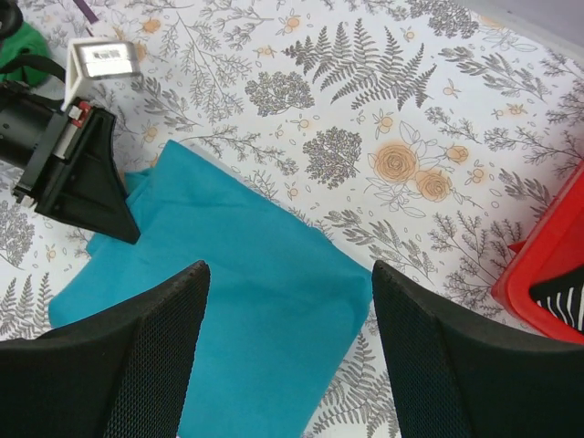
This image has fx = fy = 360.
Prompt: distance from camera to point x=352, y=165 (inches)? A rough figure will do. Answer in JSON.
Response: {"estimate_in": 14}

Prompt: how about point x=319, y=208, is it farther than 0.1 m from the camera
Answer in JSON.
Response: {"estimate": true}

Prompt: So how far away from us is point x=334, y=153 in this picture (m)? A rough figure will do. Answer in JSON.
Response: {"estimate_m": 0.35}

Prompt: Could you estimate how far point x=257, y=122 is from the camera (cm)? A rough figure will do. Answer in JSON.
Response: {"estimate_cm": 37}

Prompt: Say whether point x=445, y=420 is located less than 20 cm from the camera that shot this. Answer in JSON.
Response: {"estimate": true}

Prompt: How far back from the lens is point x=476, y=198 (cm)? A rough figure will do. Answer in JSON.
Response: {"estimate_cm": 32}

